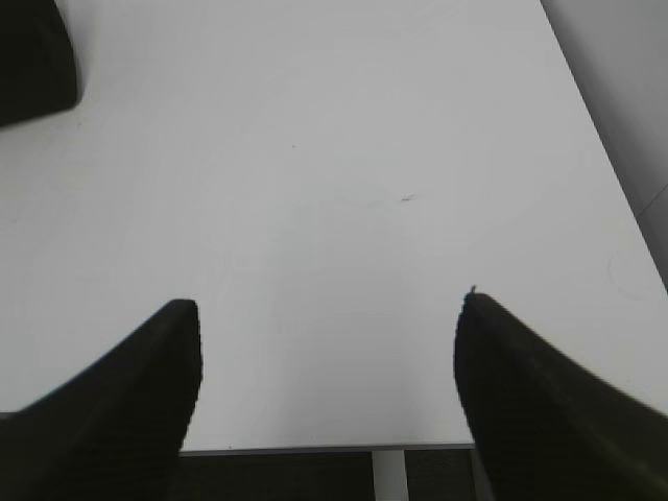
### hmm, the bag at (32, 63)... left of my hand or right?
left

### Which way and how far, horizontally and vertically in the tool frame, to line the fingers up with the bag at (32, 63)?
left by 214mm, then up by 29mm

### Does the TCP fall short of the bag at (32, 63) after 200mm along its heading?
yes

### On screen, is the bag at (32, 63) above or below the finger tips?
above

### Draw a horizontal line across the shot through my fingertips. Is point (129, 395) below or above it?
below

